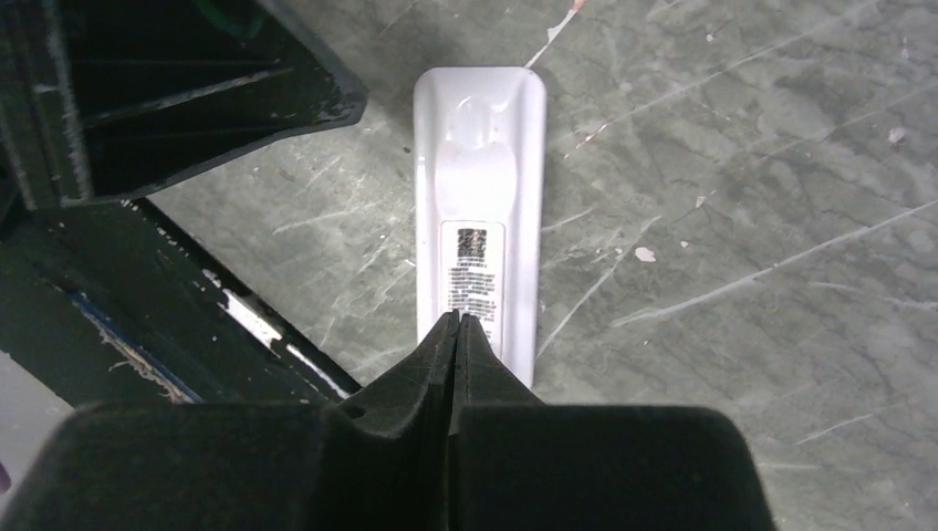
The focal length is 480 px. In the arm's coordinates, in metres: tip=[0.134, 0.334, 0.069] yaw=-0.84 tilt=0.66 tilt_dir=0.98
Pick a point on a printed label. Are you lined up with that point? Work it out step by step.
Printed label: pixel (473, 238)
Going straight down, the gripper lands at: (479, 292)
Offset right in the image ≈ -0.002 m
Offset up in the image ≈ 0.020 m
Image right, in the arm's axes = (cos(yaw), sin(yaw)) = (cos(-0.84), sin(-0.84)) = (0.667, -0.745)
Image up, in the arm's axes = (-sin(yaw), cos(yaw)) = (0.745, 0.667)
Move = offset right × image right + offset up × image up = -0.002 × (0.667, -0.745) + 0.020 × (0.745, 0.667) = (0.014, 0.015) m
New position = tip + move = (0.134, 0.334) + (0.014, 0.015) = (0.148, 0.349) m
Length of the move = √(0.014² + 0.015²) = 0.021 m
Lined up (within 0.02 m)? 0.021 ≥ 0.02, so no
